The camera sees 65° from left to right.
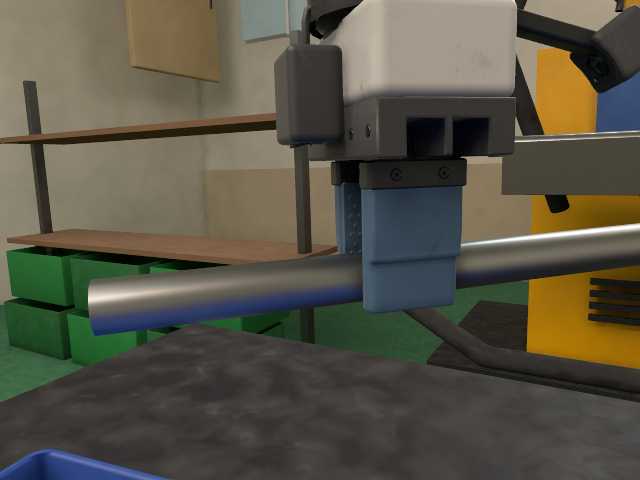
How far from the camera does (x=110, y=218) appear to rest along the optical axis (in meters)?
4.810

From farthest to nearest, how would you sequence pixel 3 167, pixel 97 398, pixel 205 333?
1. pixel 3 167
2. pixel 205 333
3. pixel 97 398

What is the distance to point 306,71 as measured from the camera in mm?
184

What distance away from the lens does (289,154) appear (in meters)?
5.294

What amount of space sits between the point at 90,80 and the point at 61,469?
4969 mm

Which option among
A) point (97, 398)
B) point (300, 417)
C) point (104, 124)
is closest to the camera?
point (300, 417)

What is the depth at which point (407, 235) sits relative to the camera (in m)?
0.194

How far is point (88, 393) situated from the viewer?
543 millimetres

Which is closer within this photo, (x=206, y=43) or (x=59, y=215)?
(x=59, y=215)

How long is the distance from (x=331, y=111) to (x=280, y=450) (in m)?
0.331

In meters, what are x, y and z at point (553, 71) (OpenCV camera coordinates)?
(0.945, -0.682, 2.012)

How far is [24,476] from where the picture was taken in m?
0.263

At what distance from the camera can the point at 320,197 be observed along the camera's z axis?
16.742 ft

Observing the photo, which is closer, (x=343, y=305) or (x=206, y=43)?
(x=343, y=305)

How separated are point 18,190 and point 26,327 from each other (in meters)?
1.629

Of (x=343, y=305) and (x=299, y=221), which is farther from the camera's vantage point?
(x=343, y=305)

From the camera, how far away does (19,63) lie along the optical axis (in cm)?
400.0

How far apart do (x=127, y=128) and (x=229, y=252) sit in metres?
0.777

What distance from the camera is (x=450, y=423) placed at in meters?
0.460

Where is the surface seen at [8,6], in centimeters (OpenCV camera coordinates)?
(-244.6, -183.4, 390.5)

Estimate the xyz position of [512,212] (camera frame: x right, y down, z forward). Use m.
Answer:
(1.625, -0.232, 4.197)

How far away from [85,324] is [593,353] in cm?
244.4

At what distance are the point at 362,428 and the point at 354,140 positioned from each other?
345mm
